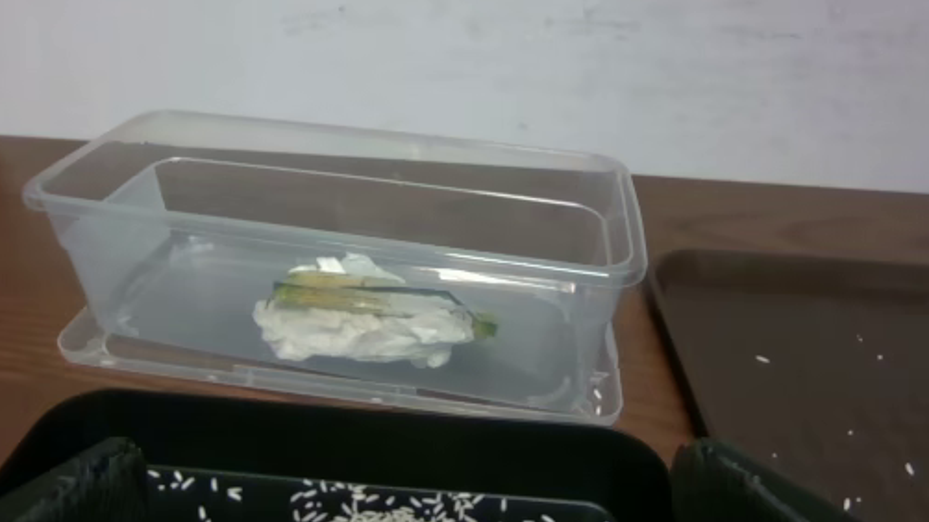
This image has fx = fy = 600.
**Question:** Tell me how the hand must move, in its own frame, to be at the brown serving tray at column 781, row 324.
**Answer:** Move the gripper 24.4 centimeters right, 13.9 centimeters down and 26.2 centimeters forward.

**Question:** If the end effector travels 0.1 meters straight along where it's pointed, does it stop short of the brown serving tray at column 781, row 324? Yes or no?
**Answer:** yes

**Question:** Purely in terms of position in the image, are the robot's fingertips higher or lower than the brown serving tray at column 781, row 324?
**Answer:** In the image, the robot's fingertips appear lower than the brown serving tray at column 781, row 324.

